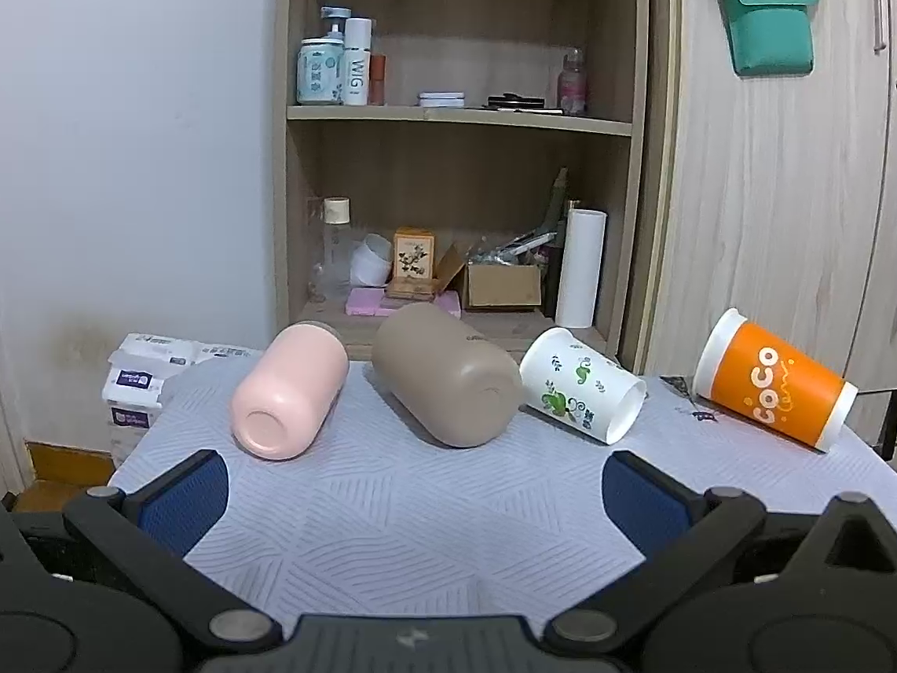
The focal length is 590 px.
**Question:** Along whichever side is longest, how long is the brown tumbler (inches)? Tell me briefly.
**Answer:** 4.8 inches end to end.

**Question:** In this image, is the pink bottle narrower than 0.97 inches? Reply YES or NO.
**Answer:** NO

**Question:** Jaw opening for the white paper cup at pixel (573, 381) (inches)? Tell me briefly.
**Answer:** Close to 2.3 inches.

**Question:** What distance separates the pink bottle at pixel (281, 406) from the brown tumbler at pixel (455, 381) (inches)? Tell me briefly.
**Answer:** Looks like 4.4 inches.

**Question:** I'm wondering whether the brown tumbler is less wide than 6 inches. Reply YES or NO.
**Answer:** YES

